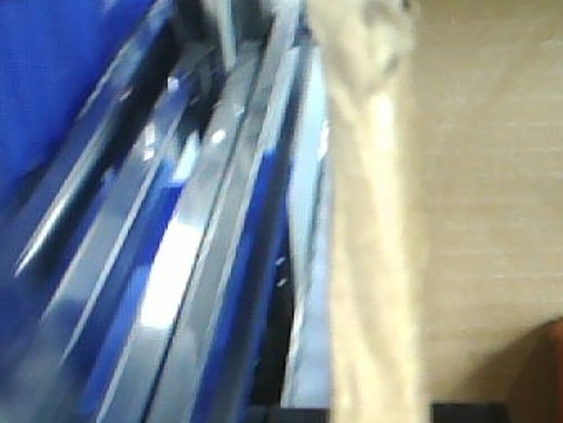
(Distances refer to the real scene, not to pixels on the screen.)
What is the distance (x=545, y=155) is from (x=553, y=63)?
0.03 meters

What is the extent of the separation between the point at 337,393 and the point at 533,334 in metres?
0.20

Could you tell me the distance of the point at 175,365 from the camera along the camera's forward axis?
0.52 meters

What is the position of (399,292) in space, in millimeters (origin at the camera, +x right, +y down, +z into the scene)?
(11, 8, 75)

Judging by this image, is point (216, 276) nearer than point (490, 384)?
No

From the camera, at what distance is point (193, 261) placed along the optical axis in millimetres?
591

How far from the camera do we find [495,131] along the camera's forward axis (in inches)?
10.18

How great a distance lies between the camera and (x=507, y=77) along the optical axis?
0.26 metres

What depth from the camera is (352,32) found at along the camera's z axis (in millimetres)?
73

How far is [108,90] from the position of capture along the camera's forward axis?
818 millimetres

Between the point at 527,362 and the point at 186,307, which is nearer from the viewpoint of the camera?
the point at 527,362

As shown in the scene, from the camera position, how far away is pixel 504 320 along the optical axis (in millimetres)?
258

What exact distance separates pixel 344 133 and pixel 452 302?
0.20 m

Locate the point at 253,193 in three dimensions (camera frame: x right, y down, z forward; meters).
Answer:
(-0.023, -0.015, 0.690)

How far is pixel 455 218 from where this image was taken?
0.26m

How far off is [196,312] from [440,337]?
31.1 cm

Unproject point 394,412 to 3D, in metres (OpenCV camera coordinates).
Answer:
(0.010, 0.019, 0.075)

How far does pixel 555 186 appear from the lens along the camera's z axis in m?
0.26

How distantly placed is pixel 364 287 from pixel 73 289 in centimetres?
52.4

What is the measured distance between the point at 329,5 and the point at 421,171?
192 millimetres
